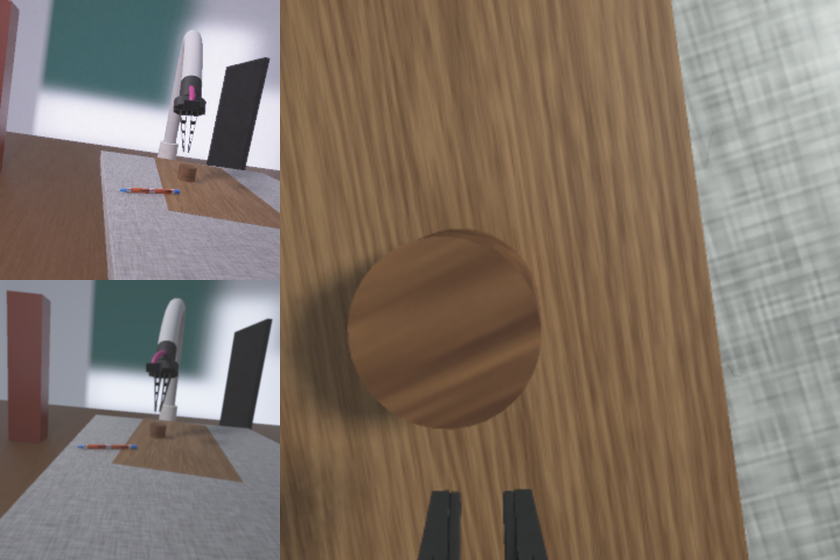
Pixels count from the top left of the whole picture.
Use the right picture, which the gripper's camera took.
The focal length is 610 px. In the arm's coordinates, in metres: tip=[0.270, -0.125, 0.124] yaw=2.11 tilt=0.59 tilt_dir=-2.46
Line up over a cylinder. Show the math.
Cylinder: pixel (446, 329)
Spot straight below the gripper: (500, 384)
Error right in the image ≈ -0.010 m
Error up in the image ≈ 0.024 m
Image right, in the arm's axes = (cos(yaw), sin(yaw)) = (cos(2.11), sin(2.11)) = (-0.513, 0.858)
Image up, in the arm's axes = (-sin(yaw), cos(yaw)) = (-0.858, -0.513)
Move = error right × image right + error up × image up = -0.010 × (-0.513, 0.858) + 0.024 × (-0.858, -0.513) = (-0.015, -0.021) m
Goal = tip + move = (0.270, -0.125) + (-0.015, -0.021) = (0.255, -0.146) m
Length of the move = √((-0.015)² + (-0.021)²) = 0.026 m
Lined up before moving (within 0.02 m)? 0.026 ≥ 0.02, so no
